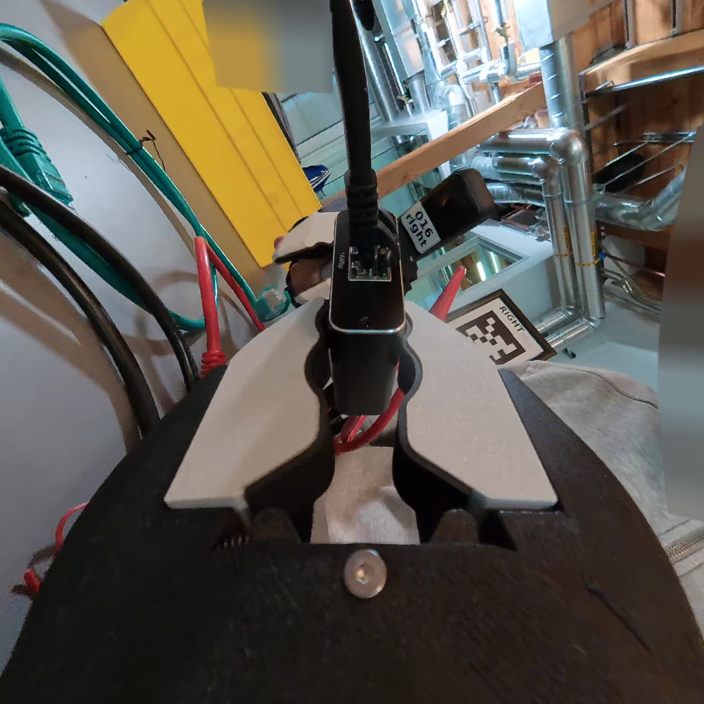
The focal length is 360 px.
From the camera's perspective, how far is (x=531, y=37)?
2.138 m

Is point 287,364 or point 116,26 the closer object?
point 287,364

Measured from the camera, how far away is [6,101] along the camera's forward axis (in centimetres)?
12.8

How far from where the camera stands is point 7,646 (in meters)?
0.077

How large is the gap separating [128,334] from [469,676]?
0.159m

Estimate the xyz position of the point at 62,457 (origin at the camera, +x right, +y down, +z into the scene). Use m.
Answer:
(-0.077, 0.028, 0.104)

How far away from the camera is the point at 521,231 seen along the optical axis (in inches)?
145.93

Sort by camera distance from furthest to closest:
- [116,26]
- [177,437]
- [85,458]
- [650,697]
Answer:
[116,26] → [85,458] → [177,437] → [650,697]

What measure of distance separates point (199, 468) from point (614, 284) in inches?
160.82

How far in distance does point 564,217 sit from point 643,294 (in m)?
0.984

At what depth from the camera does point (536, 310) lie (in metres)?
3.419

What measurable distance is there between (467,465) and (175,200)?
26.3 cm

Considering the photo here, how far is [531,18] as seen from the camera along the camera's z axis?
206.3cm

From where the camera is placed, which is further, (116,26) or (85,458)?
(116,26)

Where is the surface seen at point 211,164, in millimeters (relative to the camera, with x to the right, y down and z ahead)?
(-149, -204, 386)

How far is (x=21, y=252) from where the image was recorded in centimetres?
12.4

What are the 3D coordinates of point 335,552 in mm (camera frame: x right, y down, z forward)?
(-2, 29, 55)

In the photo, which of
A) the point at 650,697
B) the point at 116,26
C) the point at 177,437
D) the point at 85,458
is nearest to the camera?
the point at 650,697

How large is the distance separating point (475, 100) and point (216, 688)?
15.719 feet

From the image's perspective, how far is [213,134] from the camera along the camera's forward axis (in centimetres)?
37.3

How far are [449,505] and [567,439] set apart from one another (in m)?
0.028

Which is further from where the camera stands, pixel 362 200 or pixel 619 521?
pixel 362 200

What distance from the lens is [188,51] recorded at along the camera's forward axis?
13.29 inches
